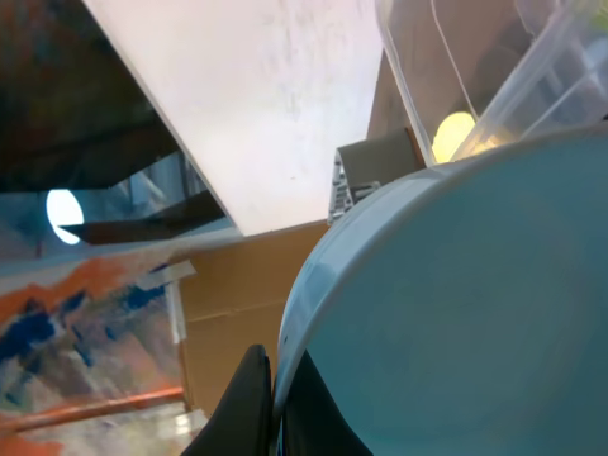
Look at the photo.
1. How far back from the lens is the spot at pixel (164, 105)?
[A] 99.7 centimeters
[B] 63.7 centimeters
B
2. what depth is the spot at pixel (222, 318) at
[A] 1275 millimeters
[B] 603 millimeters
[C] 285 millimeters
A
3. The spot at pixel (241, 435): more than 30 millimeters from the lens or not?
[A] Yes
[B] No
A
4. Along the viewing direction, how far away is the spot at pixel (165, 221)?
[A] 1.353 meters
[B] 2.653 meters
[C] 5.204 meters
A
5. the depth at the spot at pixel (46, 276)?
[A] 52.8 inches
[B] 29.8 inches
A
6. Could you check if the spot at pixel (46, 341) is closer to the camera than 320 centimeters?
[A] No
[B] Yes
B
